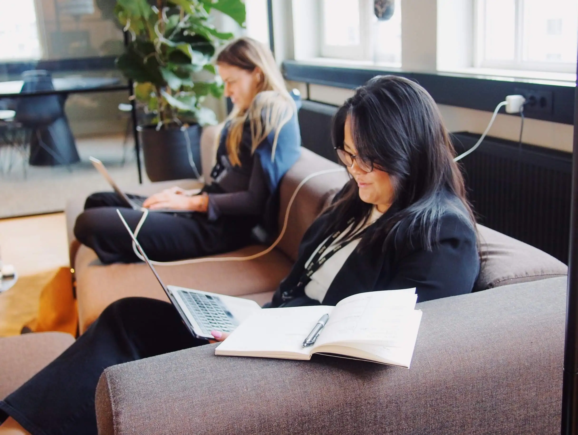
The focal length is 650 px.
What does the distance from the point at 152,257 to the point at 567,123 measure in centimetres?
148

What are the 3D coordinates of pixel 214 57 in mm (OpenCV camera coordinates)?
(-523, -1131, 4598)

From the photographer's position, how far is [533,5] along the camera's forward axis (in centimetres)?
236

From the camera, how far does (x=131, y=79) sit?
465 cm

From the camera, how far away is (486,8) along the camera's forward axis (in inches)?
100

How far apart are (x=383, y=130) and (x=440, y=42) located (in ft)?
4.51

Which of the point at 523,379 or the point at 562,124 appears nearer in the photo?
the point at 523,379

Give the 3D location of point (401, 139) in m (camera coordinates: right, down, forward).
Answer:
(0.23, -0.16, 1.35)

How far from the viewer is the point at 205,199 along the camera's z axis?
2.53 m

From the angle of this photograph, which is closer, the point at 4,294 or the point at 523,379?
the point at 523,379

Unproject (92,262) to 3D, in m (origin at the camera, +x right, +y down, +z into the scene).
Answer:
(-0.74, 0.17, 2.44)

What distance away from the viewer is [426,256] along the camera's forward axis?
1247mm

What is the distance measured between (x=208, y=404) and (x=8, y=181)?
13.8 feet

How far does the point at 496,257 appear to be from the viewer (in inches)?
55.9

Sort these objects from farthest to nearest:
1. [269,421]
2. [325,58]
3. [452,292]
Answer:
[325,58] → [452,292] → [269,421]

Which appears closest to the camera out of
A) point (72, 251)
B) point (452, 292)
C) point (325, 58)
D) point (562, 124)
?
point (452, 292)

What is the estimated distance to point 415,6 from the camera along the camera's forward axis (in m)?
2.67

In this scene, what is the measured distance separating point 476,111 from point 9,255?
9.21ft

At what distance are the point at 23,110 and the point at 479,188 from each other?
3.48 metres

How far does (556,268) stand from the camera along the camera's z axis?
138 centimetres

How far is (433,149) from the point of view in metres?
1.37

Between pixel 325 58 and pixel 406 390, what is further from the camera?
pixel 325 58

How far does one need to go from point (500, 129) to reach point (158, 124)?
274cm
